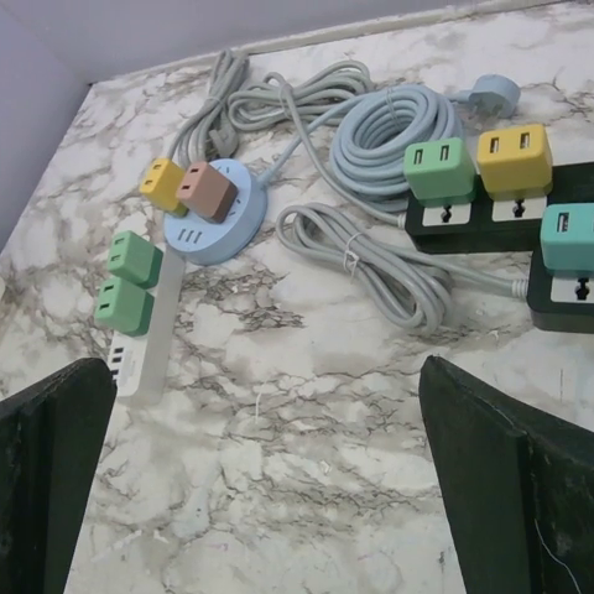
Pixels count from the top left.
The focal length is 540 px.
### To pass between the white socket strip and the green plug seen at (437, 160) without going around either, which side of the white socket strip should the fingers skim past, right or left?
right

### If rows were numbered upward starting from the bottom edge, which of the white socket strip or the round blue socket hub would be in a higher-numbered row?
the round blue socket hub

### Exchanging the white socket strip with the green plug, does the white socket strip travel toward the image's right or left side?
right

### Taking image rows numbered from the top, is the row of the green plug minus the row of the white socket strip negative or positive?
negative

